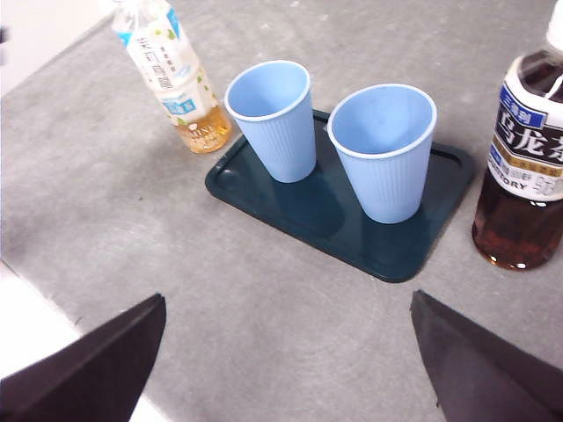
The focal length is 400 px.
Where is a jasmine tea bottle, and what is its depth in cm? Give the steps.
Location: (169, 66)
Edge pixels: (148, 86), (198, 57)
Span in the image = √((198 − 148)² + (86 − 57)²) = 58 px
Actual span ≈ 6.4 cm
Depth = focal length × actual span ÷ span in the image = 400 × 6.4 ÷ 58 = 44.1 cm
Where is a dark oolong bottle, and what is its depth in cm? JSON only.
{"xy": [528, 176], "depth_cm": 24.1}
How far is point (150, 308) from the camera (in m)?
0.111
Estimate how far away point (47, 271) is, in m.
0.455
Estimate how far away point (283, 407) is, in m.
0.310
